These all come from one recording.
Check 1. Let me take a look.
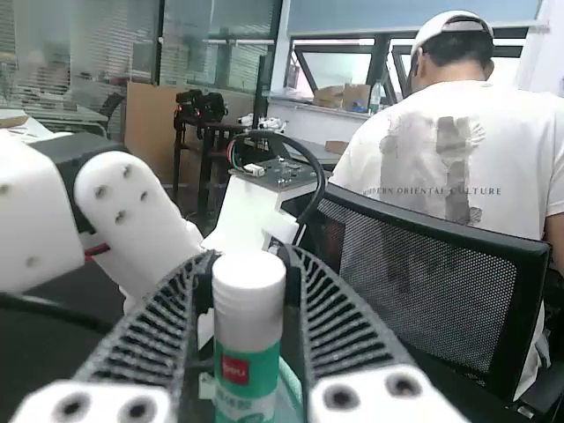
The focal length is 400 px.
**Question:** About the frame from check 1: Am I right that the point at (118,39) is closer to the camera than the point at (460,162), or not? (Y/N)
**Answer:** N

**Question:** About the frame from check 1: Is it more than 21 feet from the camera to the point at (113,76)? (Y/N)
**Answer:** N

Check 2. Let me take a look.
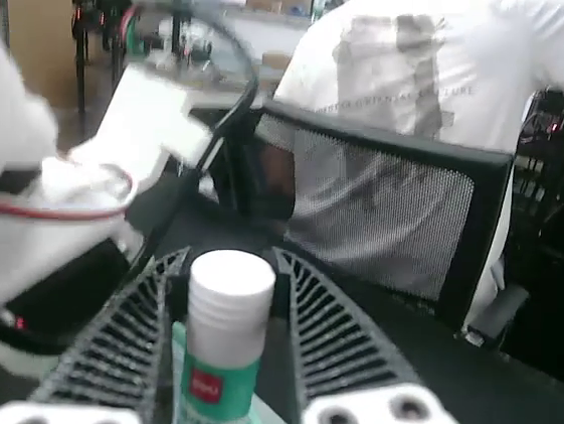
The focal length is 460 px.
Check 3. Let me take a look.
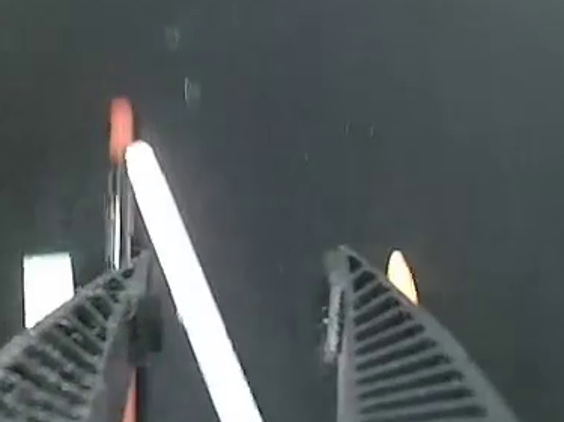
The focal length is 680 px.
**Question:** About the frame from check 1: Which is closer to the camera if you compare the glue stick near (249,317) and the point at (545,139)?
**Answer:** Between the point at (545,139) and the glue stick near (249,317), the nearer to the camera turns out to be the glue stick near (249,317).

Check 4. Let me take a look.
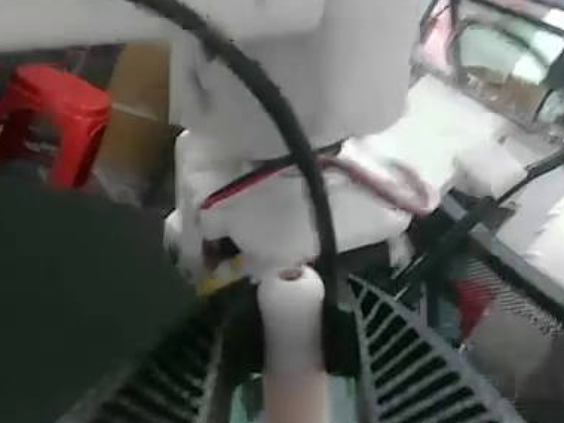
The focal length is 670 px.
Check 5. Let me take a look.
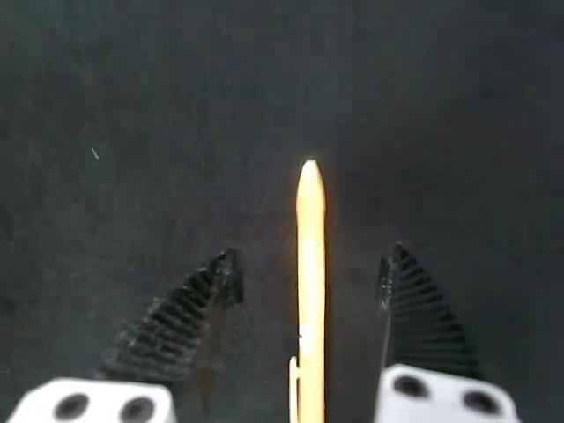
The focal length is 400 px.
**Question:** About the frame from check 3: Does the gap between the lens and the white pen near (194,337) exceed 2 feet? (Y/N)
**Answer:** N

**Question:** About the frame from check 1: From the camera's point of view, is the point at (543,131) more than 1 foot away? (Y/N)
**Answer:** Y

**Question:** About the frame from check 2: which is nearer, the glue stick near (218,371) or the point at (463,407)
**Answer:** Comparing the glue stick near (218,371) with the point at (463,407), the nearer to the camera is the glue stick near (218,371).

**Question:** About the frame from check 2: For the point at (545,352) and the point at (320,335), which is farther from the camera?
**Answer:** Ranking the point at (545,352) and the point at (320,335) by depth, the farther comes out as the point at (545,352).

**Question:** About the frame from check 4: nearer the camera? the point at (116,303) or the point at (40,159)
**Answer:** The point at (116,303) and the point at (40,159) differ in depth, and the closer of them is the point at (116,303).

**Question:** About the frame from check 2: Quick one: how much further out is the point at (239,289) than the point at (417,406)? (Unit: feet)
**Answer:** The depth of the point at (239,289) minus the depth of the point at (417,406) comes out to 0.1 feet.

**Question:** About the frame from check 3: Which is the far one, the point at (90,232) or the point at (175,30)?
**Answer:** As for the point at (90,232) and the point at (175,30), the farther away is the point at (175,30).

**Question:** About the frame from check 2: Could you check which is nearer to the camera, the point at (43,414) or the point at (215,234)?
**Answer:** Looking at the point at (43,414) and the point at (215,234), the camera sits closer to the point at (43,414).

